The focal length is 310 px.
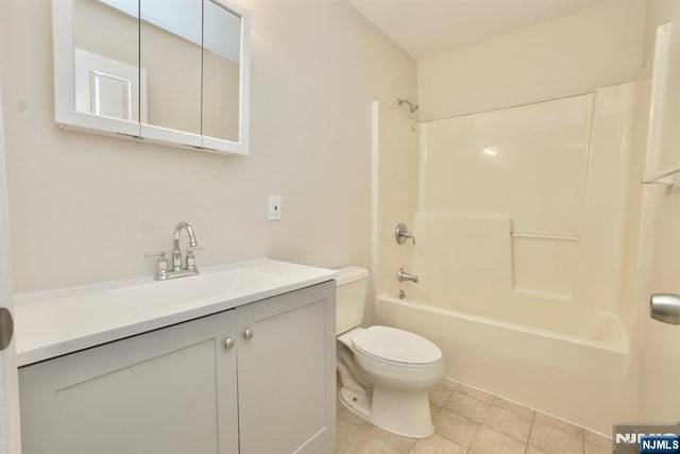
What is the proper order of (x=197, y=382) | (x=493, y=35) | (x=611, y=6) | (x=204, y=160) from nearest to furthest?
1. (x=197, y=382)
2. (x=204, y=160)
3. (x=611, y=6)
4. (x=493, y=35)

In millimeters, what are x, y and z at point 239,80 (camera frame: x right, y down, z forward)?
(-430, -628, 1310)

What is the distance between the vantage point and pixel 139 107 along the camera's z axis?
104 centimetres

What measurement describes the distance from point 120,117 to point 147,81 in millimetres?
185

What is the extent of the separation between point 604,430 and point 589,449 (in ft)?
0.54

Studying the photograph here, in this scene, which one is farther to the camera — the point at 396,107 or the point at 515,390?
the point at 396,107

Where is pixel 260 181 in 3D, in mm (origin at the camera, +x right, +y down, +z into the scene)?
(-375, -217, 1450)

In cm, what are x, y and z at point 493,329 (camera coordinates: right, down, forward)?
(87, 58, 173)

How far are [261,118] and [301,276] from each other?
79cm

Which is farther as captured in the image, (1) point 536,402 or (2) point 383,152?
(2) point 383,152

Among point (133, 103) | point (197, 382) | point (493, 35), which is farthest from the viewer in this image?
point (493, 35)

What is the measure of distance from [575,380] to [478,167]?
1.52m

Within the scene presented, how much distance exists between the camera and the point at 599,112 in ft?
6.32

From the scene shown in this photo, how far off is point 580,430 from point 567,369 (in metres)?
0.30

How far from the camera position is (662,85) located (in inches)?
53.6

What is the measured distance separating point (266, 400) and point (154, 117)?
104 cm

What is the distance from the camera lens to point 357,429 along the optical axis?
61.1 inches

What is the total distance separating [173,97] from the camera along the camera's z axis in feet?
3.76

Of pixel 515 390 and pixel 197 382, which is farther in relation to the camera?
pixel 515 390

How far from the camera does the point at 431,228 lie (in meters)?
2.56

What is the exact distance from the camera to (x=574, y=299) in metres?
2.01

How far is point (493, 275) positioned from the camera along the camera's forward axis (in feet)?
7.53

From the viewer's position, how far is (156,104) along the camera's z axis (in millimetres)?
1091
